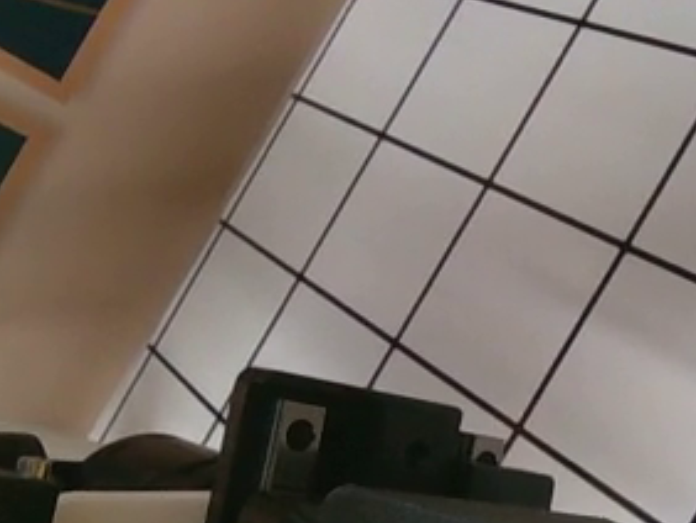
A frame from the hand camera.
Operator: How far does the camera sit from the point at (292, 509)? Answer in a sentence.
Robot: It's roughly 17 cm from the lens.
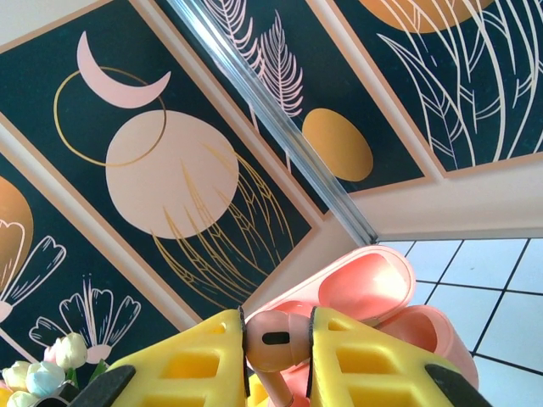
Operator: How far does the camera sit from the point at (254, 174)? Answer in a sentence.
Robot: It's roughly 72 cm from the lens.
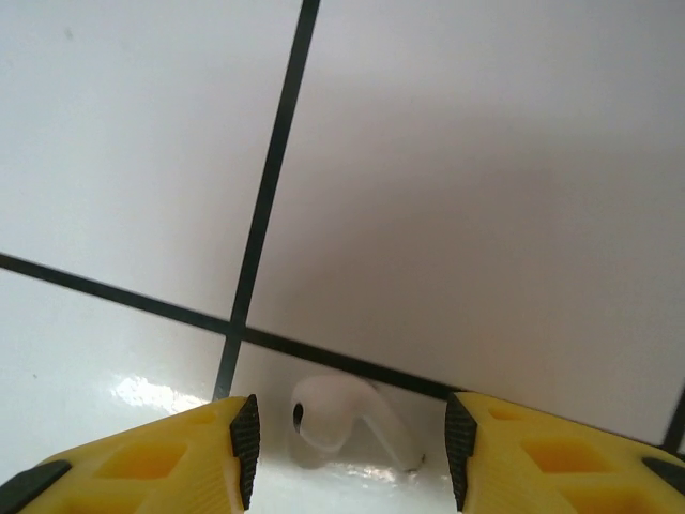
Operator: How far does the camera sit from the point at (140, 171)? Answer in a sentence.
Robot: It's roughly 10 cm from the lens.
